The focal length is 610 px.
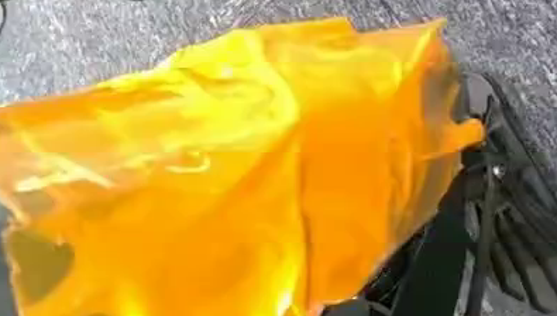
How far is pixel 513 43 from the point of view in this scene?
553 mm

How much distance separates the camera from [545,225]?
543mm

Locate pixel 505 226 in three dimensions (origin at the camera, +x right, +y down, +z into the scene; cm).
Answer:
(20.1, 6.0, 56.2)

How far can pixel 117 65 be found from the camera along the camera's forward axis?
94.5 cm

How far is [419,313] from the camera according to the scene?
36.8 centimetres

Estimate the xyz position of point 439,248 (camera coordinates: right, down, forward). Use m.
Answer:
(0.104, 0.059, 0.412)

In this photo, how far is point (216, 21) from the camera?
0.792m

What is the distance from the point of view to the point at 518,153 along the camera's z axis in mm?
550

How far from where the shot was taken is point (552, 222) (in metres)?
0.539

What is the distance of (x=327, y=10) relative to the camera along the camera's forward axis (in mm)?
680

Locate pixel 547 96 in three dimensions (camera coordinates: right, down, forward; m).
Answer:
(0.232, -0.054, 0.540)

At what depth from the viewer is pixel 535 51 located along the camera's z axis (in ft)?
1.777
